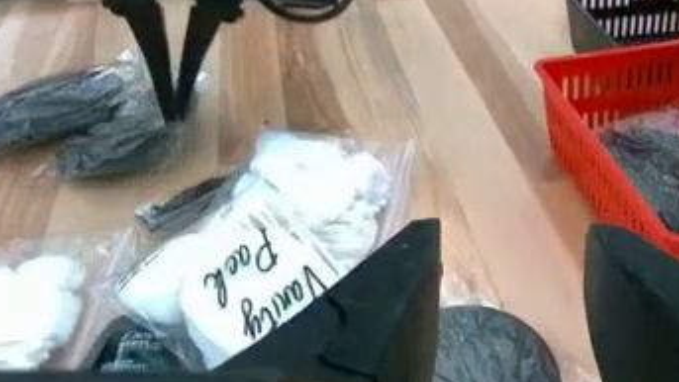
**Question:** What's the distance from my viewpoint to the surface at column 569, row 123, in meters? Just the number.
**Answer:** 0.323

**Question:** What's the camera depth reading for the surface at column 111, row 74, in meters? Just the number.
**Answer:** 0.466

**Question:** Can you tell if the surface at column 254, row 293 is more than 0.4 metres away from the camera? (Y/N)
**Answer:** N

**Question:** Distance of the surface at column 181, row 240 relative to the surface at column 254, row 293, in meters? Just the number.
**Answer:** 0.047

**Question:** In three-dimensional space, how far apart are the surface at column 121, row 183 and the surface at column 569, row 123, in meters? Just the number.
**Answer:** 0.256

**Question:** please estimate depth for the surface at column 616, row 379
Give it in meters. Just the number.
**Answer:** 0.086

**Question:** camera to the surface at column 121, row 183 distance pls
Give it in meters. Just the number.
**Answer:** 0.398

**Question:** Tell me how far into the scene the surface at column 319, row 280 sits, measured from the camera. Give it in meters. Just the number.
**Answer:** 0.296

